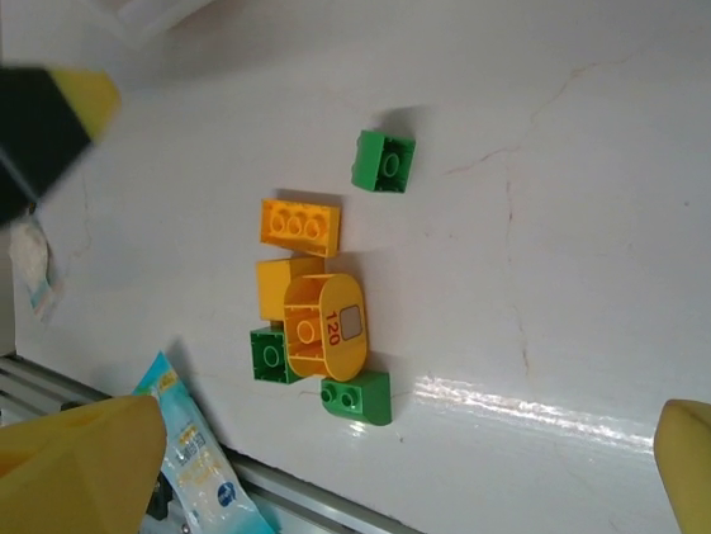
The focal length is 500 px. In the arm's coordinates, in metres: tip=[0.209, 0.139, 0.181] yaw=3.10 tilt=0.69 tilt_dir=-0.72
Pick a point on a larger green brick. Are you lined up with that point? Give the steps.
Larger green brick: at (271, 367)
Spot straight below the gripper: (601, 300)
Gap right in the picture ~ -0.188 m
Gap up in the picture ~ -0.056 m
Picture right, in the arm's axes = (cos(yaw), sin(yaw)) = (cos(3.10), sin(3.10)) = (-0.999, 0.042)
Picture up, in the arm's axes = (-sin(yaw), cos(yaw)) = (-0.042, -0.999)
Move = gap right * picture right + gap up * picture up = -0.188 * (-0.999, 0.042) + (-0.056) * (-0.042, -0.999) = (0.190, 0.048) m
Goal = tip + move = (0.209, 0.139) + (0.190, 0.048) = (0.399, 0.187) m
Length of the move = sqrt(0.190**2 + 0.048**2) = 0.196 m
Lined up (within 0.02 m)? 0.196 >= 0.02, so no
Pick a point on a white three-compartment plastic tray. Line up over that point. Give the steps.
White three-compartment plastic tray: at (136, 9)
Spot straight below the gripper: (601, 300)
Gap right in the picture ~ -0.321 m
Gap up in the picture ~ 0.190 m
Picture right, in the arm's axes = (cos(yaw), sin(yaw)) = (cos(3.10), sin(3.10)) = (-0.999, 0.042)
Picture up, in the arm's axes = (-sin(yaw), cos(yaw)) = (-0.042, -0.999)
Move = gap right * picture right + gap up * picture up = -0.321 * (-0.999, 0.042) + 0.190 * (-0.042, -0.999) = (0.313, -0.203) m
Goal = tip + move = (0.209, 0.139) + (0.313, -0.203) = (0.522, -0.064) m
Length of the move = sqrt(0.313**2 + (-0.203)**2) = 0.373 m
Lined up already (within 0.02 m)? 0.373 >= 0.02, so no
